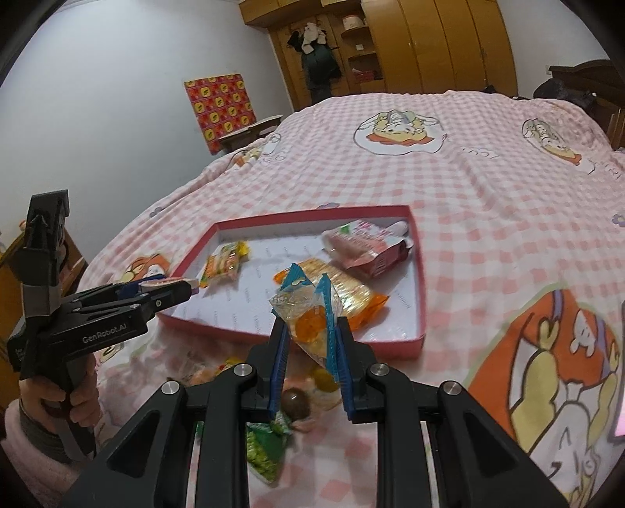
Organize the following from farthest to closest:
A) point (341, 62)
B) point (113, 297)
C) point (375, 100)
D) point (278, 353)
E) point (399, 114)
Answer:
point (341, 62) > point (375, 100) > point (399, 114) > point (113, 297) > point (278, 353)

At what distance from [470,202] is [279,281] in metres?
0.282

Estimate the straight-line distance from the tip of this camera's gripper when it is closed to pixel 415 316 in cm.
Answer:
10.3

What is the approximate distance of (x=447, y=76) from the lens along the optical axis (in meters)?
1.715

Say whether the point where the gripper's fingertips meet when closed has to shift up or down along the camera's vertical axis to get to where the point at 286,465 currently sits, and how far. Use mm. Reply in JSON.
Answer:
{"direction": "down", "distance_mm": 106}

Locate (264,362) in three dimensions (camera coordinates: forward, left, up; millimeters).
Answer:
(83, 18, -37)

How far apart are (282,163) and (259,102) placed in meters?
2.591

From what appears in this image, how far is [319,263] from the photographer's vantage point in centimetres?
23.6

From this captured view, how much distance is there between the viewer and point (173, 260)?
33.1 cm

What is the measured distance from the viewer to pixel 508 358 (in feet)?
0.414

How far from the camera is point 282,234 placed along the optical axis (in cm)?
32.5

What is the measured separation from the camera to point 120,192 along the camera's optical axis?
47.93 inches

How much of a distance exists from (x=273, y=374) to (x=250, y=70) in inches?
128.90

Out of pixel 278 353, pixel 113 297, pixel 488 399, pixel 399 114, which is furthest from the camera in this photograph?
pixel 399 114

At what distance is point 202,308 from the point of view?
256mm

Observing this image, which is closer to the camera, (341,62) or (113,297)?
(113,297)

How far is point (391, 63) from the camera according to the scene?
188.7 centimetres

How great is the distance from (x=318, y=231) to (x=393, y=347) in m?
0.193

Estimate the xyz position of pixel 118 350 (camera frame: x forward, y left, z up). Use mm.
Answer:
(236, 270, -123)

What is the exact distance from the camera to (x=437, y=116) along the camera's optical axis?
0.587 meters

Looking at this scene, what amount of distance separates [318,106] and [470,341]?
40.26 inches

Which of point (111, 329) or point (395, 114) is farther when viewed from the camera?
point (395, 114)

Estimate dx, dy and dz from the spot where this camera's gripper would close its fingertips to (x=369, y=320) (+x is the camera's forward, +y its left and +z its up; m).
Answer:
(0.060, -0.045, -0.011)

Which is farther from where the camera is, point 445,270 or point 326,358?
point 445,270

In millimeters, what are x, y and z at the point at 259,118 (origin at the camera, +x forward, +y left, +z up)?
(2482, 647, 1743)

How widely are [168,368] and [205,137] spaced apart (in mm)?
2215

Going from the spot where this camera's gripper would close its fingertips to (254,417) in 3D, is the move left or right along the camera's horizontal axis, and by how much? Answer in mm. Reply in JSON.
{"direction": "left", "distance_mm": 20}
